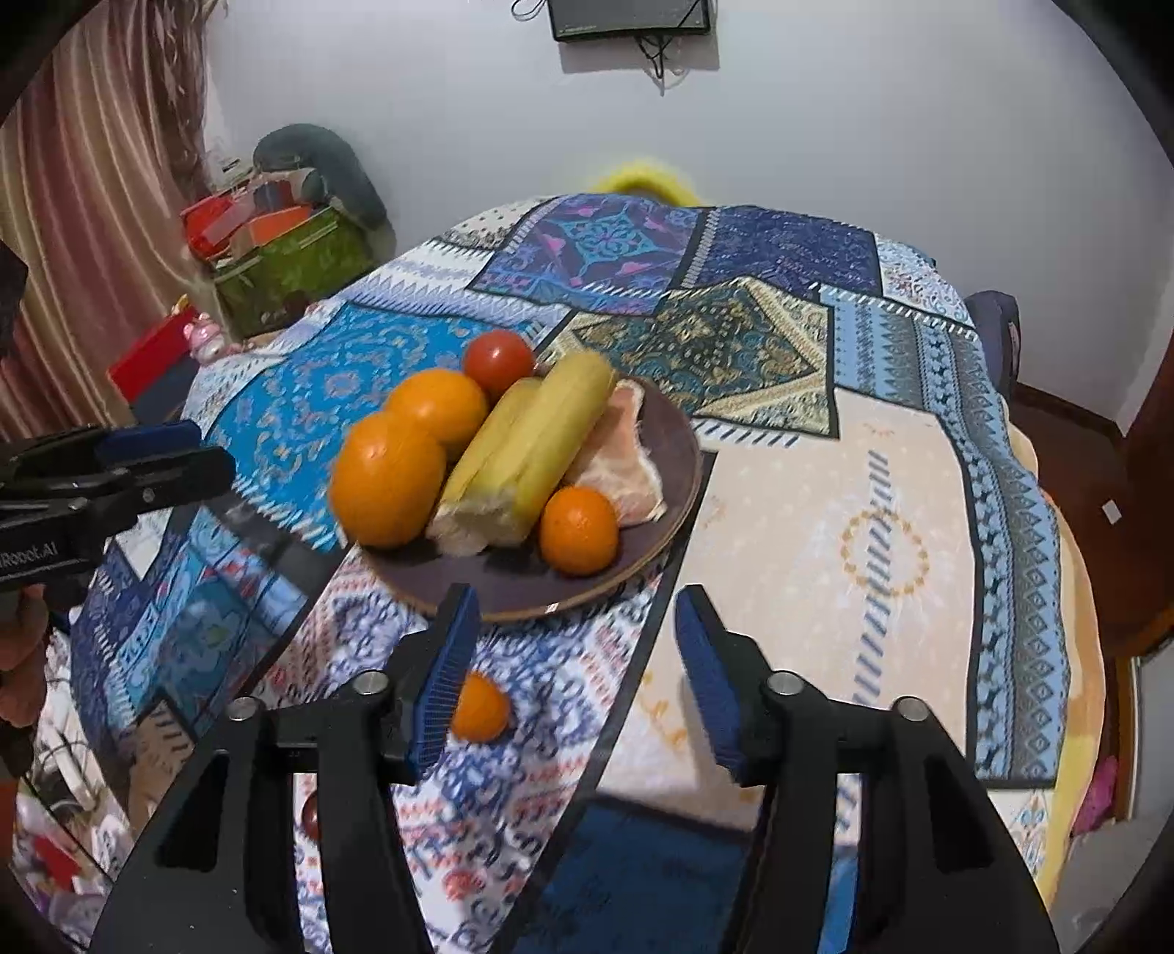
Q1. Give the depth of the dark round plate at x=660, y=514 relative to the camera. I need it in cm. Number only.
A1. 20.7

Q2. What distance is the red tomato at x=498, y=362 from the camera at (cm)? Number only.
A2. 26.7

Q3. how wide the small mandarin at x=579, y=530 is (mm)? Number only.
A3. 34

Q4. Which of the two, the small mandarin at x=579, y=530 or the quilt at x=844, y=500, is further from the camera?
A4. quilt

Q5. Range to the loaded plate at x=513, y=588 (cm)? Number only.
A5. 19.6

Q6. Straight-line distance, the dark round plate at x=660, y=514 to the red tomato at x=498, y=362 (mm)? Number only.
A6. 137

